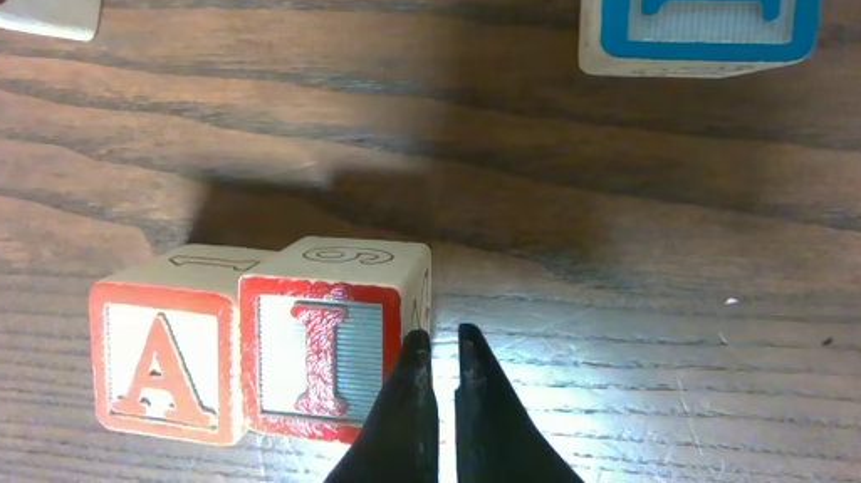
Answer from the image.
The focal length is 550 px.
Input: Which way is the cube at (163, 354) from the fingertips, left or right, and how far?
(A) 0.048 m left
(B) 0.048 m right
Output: (A)
